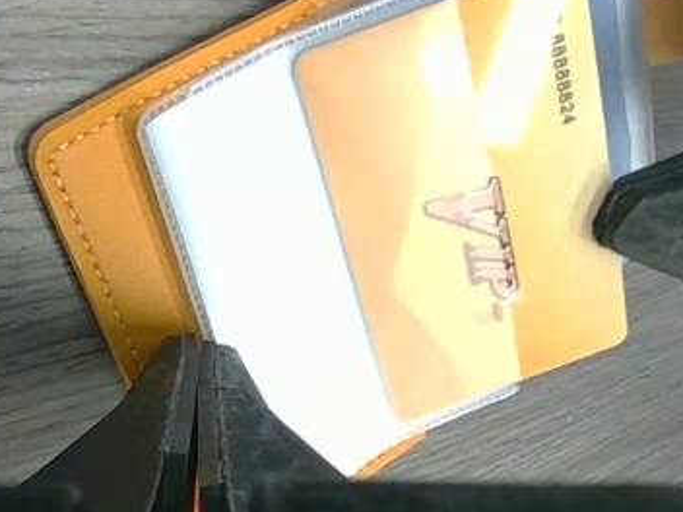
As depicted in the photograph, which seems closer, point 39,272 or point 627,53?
point 39,272

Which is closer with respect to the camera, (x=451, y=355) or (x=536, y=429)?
(x=451, y=355)

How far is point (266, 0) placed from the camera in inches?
5.75

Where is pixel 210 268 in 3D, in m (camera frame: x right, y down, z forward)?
(-0.023, 0.002, 0.143)

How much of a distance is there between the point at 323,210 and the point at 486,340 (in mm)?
49

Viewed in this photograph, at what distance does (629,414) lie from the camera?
0.300m

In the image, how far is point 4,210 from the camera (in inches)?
4.76

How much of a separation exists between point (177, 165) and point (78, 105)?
0.061 ft

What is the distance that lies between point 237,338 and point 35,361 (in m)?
0.037

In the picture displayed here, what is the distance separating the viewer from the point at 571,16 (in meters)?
0.159

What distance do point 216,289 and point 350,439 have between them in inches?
2.00

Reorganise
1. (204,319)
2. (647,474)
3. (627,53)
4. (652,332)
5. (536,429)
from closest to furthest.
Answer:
(204,319), (627,53), (536,429), (652,332), (647,474)

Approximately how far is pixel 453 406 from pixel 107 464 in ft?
0.365

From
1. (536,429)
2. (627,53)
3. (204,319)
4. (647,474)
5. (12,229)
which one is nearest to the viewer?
(12,229)

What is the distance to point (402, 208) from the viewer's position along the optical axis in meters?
0.160

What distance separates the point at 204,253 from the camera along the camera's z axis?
5.58 inches

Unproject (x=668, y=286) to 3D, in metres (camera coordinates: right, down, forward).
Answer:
(0.105, 0.010, 0.293)

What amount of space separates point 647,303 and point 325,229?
0.164 meters

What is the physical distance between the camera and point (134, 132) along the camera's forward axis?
129 millimetres

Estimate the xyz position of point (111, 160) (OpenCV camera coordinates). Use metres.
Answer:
(-0.036, -0.015, 0.128)

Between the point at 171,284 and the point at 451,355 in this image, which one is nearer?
the point at 171,284

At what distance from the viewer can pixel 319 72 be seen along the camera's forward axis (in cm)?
14.6

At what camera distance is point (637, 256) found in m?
0.174
